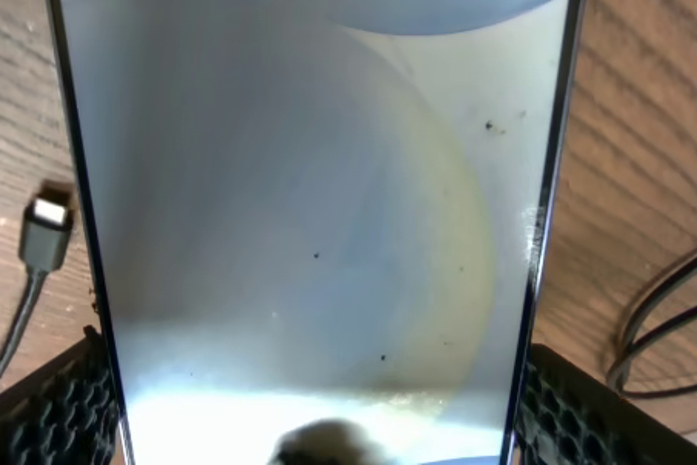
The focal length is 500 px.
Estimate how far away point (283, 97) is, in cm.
7.4
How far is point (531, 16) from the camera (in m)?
0.070
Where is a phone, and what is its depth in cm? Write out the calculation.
Pixel: (308, 173)
Endpoints: (80, 187), (556, 187)
Apparent size = 556 - 80 = 476 px
True size ≈ 7.6 cm
Depth = focal length × true size / apparent size = 500 × 7.6 / 476 = 8.0 cm
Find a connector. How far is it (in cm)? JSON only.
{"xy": [45, 234], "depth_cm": 13.3}
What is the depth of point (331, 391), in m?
0.089
